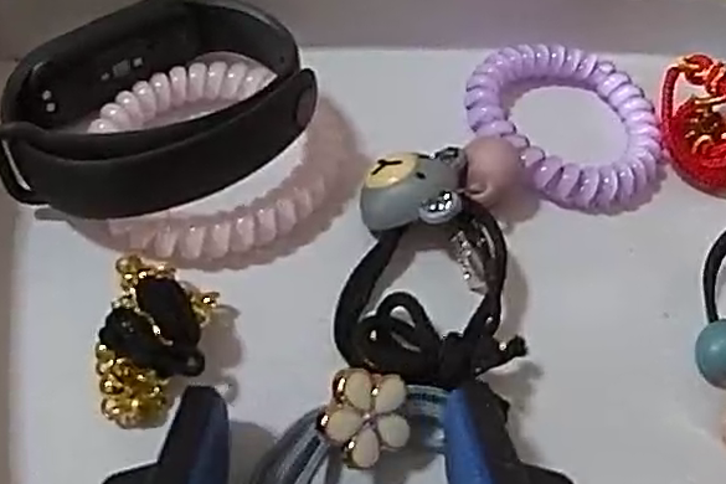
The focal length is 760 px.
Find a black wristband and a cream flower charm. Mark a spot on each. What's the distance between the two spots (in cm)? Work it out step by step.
Black wristband: at (127, 171), depth ≈ 13.2 cm
Cream flower charm: at (367, 423), depth ≈ 12.1 cm
Gap across the image ≈ 5.9 cm
Depth gap = 13.2 - 12.1 = 1.1 cm
Total distance = √(gap across the image² + depth gap²) = √(5.9² + 1.1²) = 6.0 cm
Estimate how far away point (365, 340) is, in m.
0.136
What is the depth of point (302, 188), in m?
0.153
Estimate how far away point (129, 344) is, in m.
0.122
